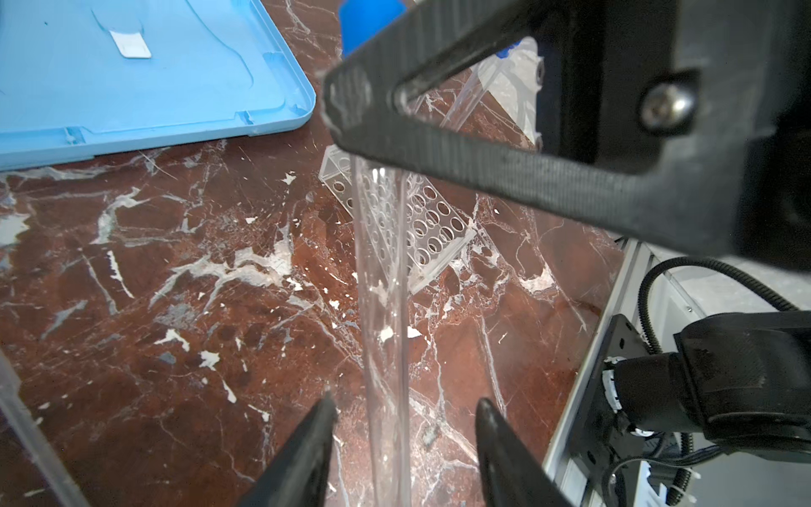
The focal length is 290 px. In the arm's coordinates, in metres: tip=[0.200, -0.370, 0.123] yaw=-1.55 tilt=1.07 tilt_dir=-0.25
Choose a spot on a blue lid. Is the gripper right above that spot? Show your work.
Blue lid: at (136, 74)
Spot straight below the gripper: (322, 427)
Gap right in the picture ≈ -0.176 m
Gap up in the picture ≈ 0.220 m
Picture right, in the arm's axes = (cos(yaw), sin(yaw)) = (cos(-1.55), sin(-1.55)) = (0.021, -1.000)
Picture up, in the arm's axes = (-sin(yaw), cos(yaw)) = (1.000, 0.021)
Move = gap right × picture right + gap up × picture up = -0.176 × (0.021, -1.000) + 0.220 × (1.000, 0.021) = (0.216, 0.181) m
Target = tip + move = (0.200, -0.370) + (0.216, 0.181) = (0.416, -0.189) m
Length of the move = √(0.216² + 0.181²) = 0.282 m
Lined up (within 0.02 m)? 0.282 ≥ 0.02, so no
